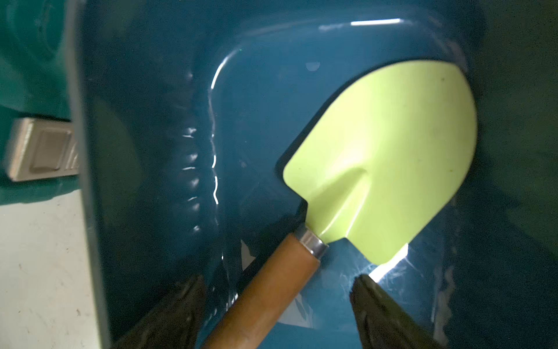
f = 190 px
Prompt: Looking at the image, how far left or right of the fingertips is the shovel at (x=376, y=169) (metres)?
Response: Close to 0.051 metres right.

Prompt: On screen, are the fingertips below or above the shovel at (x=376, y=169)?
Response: In the picture, the fingertips are below the shovel at (x=376, y=169).

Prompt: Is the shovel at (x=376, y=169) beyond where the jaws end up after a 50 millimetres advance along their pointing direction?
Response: No

